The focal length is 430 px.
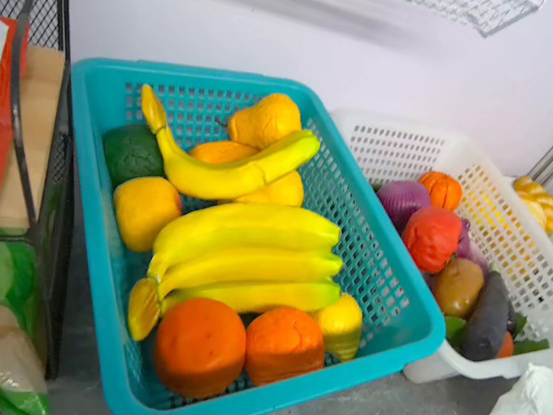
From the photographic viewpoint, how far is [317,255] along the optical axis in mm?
375

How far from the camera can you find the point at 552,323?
1.605ft

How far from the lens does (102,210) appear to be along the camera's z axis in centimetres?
33.4

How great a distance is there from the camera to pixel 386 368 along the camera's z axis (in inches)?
12.10

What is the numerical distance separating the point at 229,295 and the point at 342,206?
6.61 inches

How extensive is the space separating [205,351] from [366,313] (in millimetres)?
176

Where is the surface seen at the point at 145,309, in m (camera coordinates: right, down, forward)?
(-0.093, 0.070, 0.317)

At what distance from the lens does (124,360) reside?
264 mm

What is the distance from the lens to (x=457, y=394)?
448mm

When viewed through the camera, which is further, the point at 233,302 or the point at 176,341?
the point at 233,302

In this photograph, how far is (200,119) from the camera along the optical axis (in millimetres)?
517

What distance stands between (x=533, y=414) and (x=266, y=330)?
24.4 cm

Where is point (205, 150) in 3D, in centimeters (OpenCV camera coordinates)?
(-7.7, -5.8, 50.4)

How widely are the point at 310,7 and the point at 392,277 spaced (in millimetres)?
321

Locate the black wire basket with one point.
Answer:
[41,67]

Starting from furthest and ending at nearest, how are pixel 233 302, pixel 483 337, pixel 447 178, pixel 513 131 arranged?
pixel 513 131 > pixel 447 178 > pixel 483 337 > pixel 233 302

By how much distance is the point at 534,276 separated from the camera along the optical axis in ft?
1.72

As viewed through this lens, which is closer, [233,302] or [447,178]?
[233,302]
